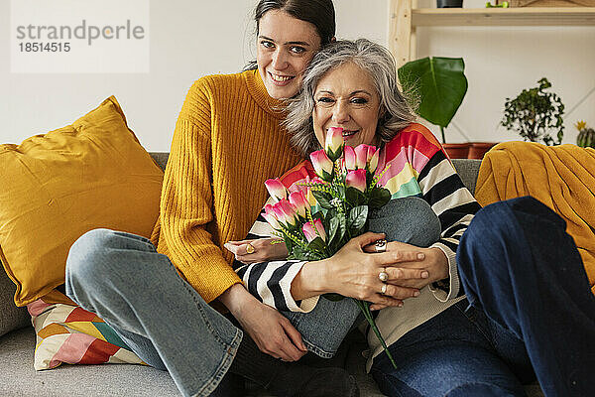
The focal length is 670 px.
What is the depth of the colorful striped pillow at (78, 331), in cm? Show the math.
Endpoints: (34, 368), (143, 362)
Real size ~ 24.1 cm
Size in the image = sqrt((143 - 34)**2 + (368 - 362)**2) = 109 px
Depth = focal length * real size / size in the image = 670 * 24.1 / 109 = 148.1 cm
